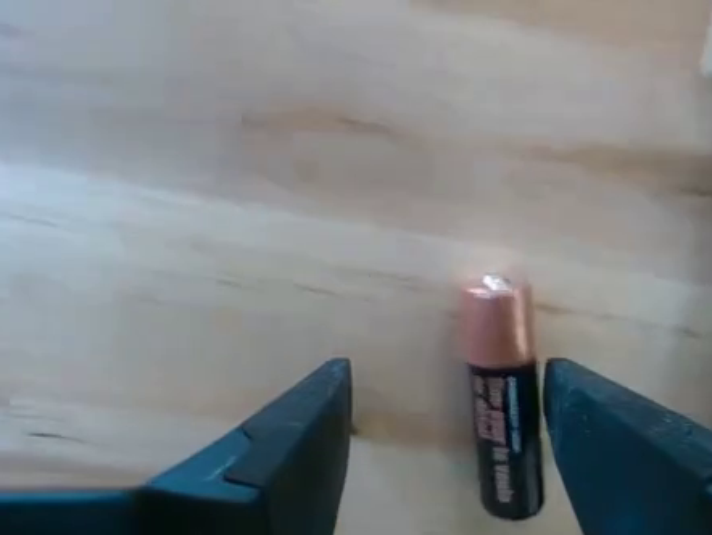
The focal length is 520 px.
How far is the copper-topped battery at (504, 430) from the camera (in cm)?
11.5
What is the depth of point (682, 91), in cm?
11.6
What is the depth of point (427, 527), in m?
0.123
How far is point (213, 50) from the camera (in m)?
0.104
